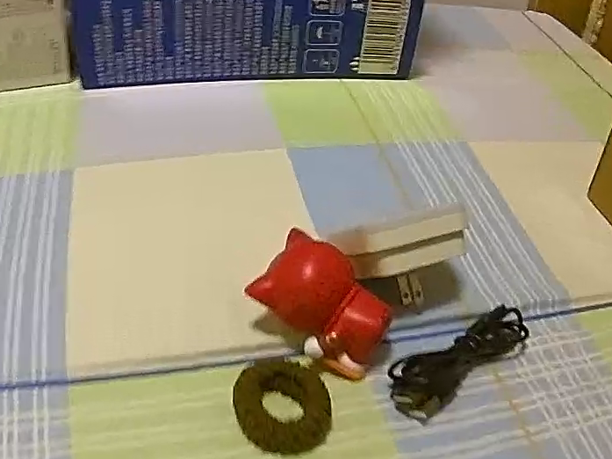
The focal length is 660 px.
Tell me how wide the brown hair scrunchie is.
4.4 cm
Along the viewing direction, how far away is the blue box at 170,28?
45.1 cm
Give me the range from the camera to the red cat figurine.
29.8 cm
